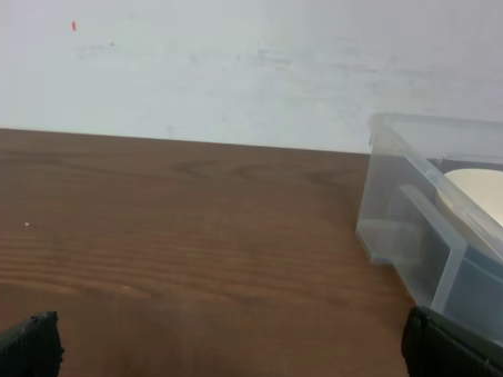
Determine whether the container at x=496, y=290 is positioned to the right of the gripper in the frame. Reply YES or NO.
YES
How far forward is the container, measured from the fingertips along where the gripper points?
0.108 meters
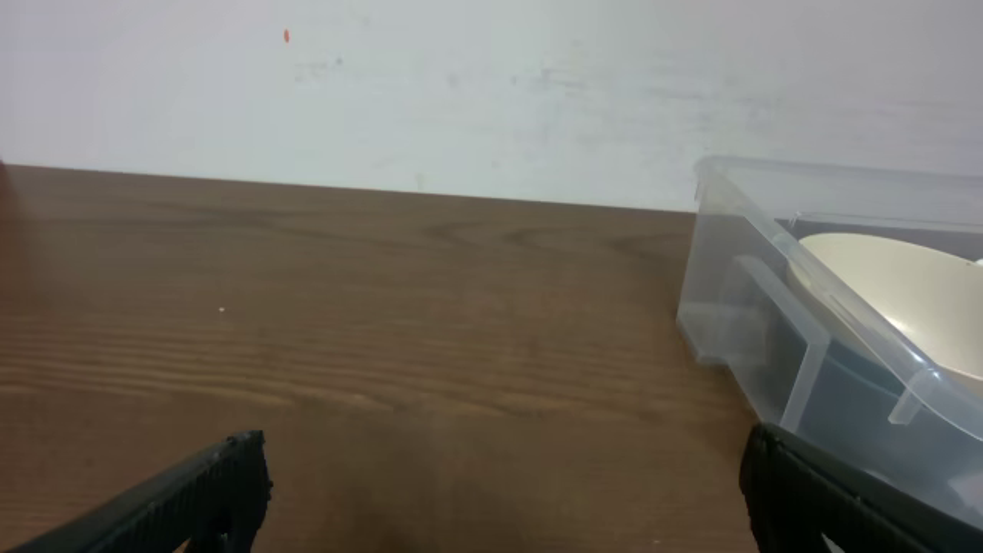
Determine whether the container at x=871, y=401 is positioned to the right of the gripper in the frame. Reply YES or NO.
YES
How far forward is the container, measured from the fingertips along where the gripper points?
0.108 meters
